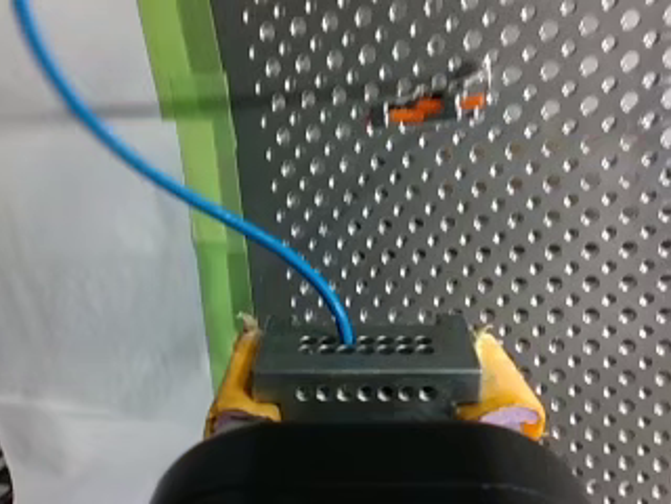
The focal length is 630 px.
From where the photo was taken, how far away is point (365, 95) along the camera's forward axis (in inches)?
14.80

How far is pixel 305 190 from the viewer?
0.41 metres

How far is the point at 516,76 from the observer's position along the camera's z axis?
347mm

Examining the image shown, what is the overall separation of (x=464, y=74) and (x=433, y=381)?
0.28m

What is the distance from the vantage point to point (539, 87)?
1.131ft

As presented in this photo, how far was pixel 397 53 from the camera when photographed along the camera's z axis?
0.36 meters

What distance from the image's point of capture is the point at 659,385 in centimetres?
37.4

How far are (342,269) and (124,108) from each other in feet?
0.59

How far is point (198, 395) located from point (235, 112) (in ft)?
0.73

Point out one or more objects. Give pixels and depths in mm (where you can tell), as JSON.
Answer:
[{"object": "dark grey connector block", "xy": [368, 364], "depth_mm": 111}, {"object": "blue cable", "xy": [170, 190]}]

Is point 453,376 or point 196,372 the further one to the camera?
point 196,372

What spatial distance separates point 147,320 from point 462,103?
1.156 feet

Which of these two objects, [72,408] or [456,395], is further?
[72,408]

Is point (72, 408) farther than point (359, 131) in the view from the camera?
Yes

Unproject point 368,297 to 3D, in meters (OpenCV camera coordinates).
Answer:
(0.022, 0.030, 0.416)

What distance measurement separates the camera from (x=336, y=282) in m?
0.42

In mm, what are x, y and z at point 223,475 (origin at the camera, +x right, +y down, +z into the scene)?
(-14, 27, 77)

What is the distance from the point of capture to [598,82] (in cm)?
33.5
